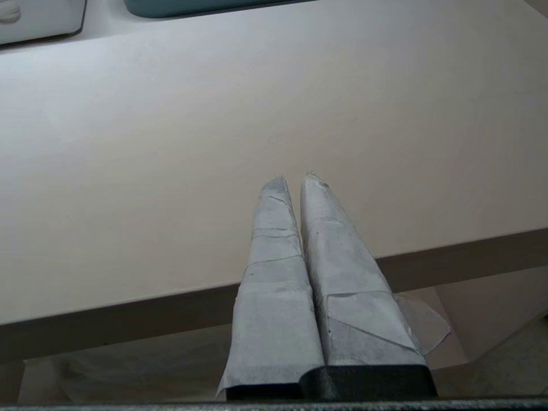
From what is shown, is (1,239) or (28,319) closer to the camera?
(28,319)

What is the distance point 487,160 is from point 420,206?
0.068m

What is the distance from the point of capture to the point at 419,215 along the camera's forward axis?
22.7 cm

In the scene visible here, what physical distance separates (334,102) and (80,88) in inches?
8.85

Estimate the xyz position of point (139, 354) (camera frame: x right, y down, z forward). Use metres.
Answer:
(-0.211, 0.234, 0.571)

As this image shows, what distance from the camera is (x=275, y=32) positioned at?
14.86 inches

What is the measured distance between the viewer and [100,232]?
0.228 metres

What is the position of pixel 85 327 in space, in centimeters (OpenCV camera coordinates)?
(-10.7, 7.0, 20.7)

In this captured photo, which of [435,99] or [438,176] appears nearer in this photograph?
[438,176]

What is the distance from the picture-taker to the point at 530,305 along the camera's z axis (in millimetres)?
447

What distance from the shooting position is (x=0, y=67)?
1.162 feet

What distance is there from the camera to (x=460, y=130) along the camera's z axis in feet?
0.903

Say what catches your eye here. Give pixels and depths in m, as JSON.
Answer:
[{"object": "table", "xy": [131, 143], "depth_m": 0.279}]

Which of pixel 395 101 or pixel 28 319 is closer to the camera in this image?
pixel 28 319

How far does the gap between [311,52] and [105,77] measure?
0.637 feet

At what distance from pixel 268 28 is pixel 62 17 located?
0.213m

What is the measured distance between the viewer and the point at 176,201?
0.790ft

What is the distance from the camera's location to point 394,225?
0.729 ft
